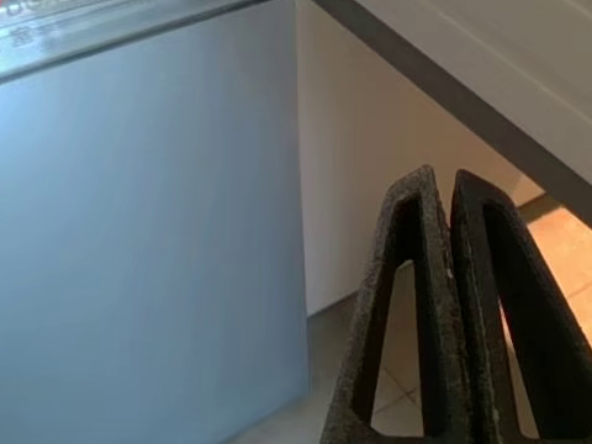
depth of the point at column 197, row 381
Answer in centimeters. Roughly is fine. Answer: roughly 109 centimeters
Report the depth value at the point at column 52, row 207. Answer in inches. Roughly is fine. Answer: roughly 31 inches
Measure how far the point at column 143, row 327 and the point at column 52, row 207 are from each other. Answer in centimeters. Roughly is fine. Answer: roughly 23 centimeters
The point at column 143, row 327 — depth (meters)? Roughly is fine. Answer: roughly 0.97 meters
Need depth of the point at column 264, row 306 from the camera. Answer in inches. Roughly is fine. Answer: roughly 43 inches
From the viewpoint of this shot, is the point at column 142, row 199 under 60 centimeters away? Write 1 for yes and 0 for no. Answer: 0
